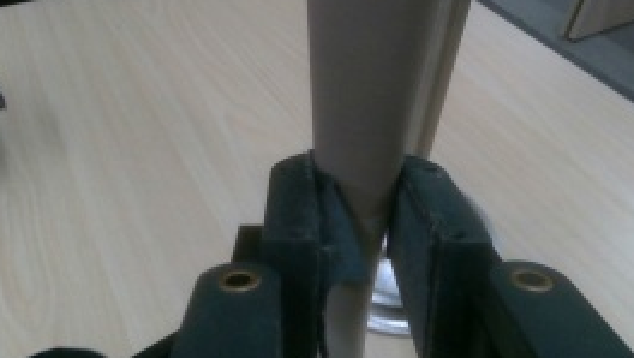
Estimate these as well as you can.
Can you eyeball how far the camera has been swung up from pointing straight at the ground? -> approx. 43 degrees
